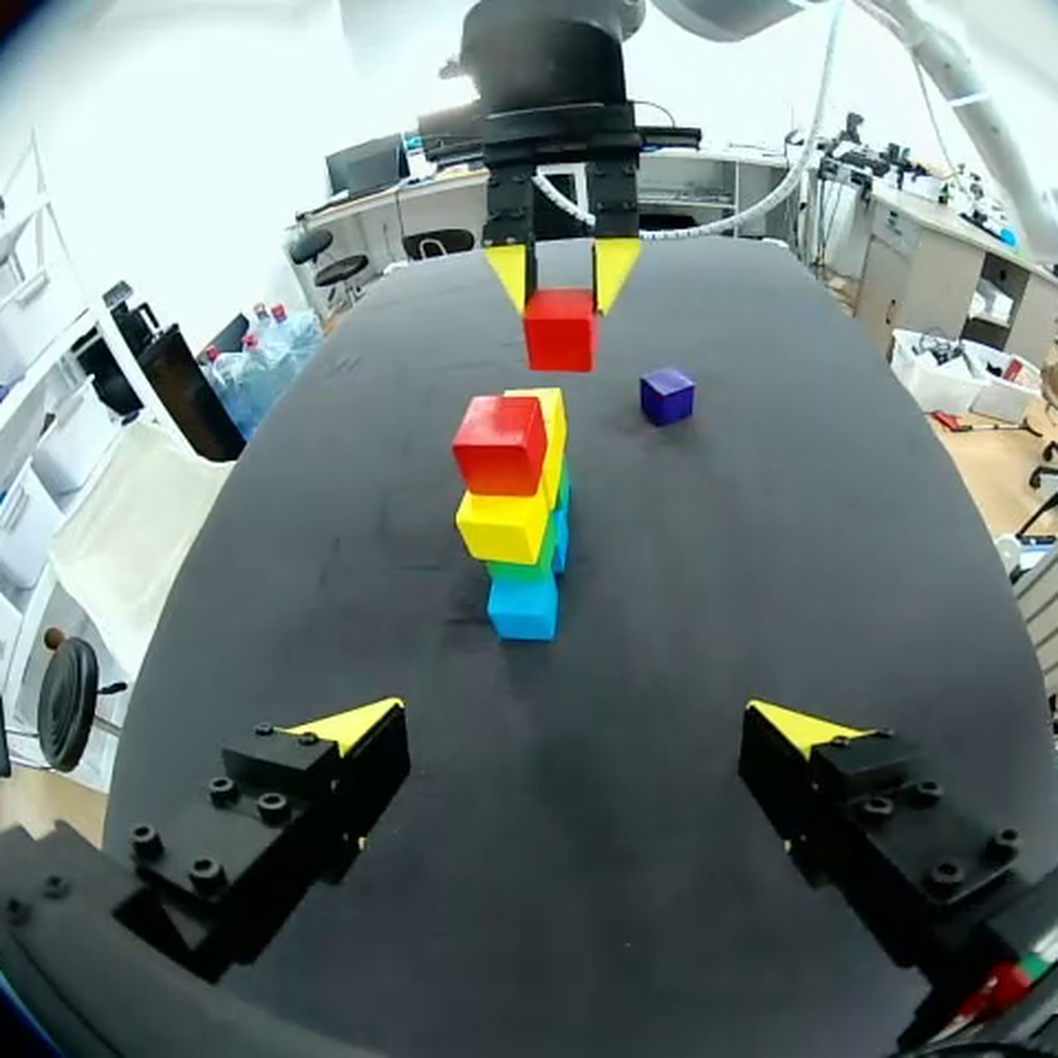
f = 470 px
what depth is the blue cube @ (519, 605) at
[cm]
I'd estimate 23.0 cm.
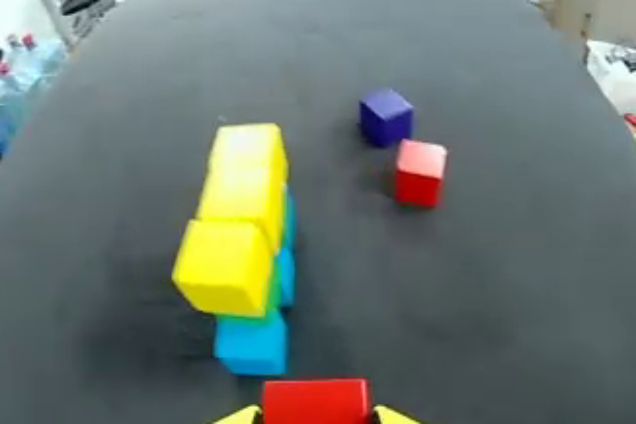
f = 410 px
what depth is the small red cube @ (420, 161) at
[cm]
I'd estimate 26.1 cm.
